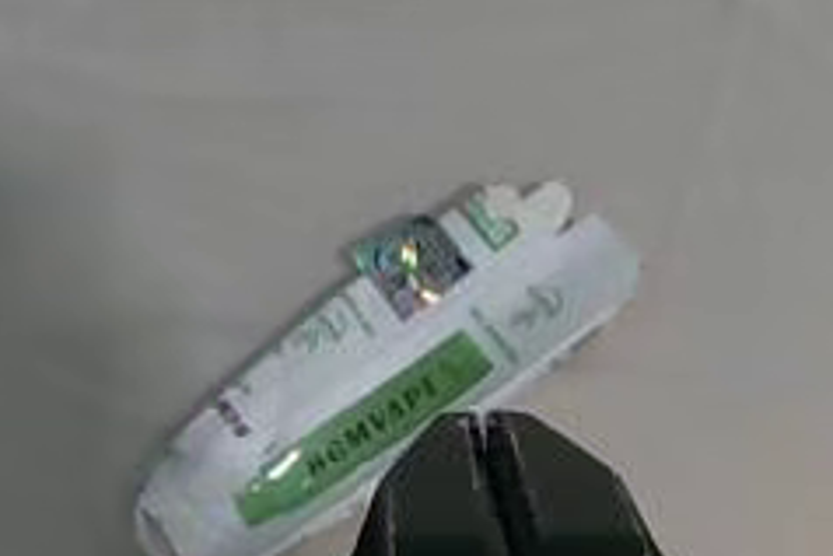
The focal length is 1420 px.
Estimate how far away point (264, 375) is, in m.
0.321
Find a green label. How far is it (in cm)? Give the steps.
Location: (390, 400)
Edge pixels: (242, 519), (478, 350)
Size in the image = √((478 − 242)² + (519 − 350)²) = 290 px
Physical size ≈ 6.5 cm
Depth = focal length × physical size / size in the image = 1420 × 6.5 / 290 = 31.8 cm
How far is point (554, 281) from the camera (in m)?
0.331
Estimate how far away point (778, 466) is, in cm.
31.8
